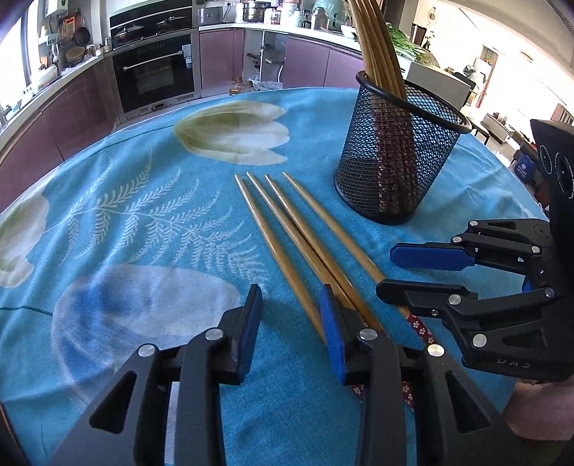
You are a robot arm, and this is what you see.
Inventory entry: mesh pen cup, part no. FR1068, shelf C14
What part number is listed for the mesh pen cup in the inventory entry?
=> FR1068
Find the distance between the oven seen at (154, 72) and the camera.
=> That's 148.0 centimetres.
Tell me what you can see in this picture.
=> Three thin wooden sticks lie on a blue patterned tablecloth beside a black mesh cup holding more sticks, with black gripper fingers in front and a kitchen behind.
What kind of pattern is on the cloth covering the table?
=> It has pale leaf and fern-like shapes on a blue background.
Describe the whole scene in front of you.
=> You are looking over a table covered with a blue cloth, where three slender sticks lie side by side near a black mesh cup that holds more of them. Black gripper fingers reach in from the bottom, and another black gripper with blue pads is at the right. In the background is a kitchen with purple cabinets, a counter and a built-in oven.
